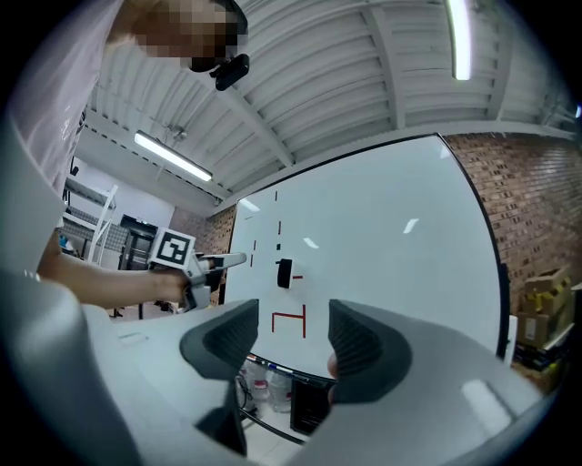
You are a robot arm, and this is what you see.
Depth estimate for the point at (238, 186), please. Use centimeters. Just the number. 258.6
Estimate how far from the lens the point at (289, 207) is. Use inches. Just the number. 25.5
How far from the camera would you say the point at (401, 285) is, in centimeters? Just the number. 32.2
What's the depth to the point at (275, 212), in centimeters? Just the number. 68.9
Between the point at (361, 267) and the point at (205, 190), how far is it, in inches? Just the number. 118.6
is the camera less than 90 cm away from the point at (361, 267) yes
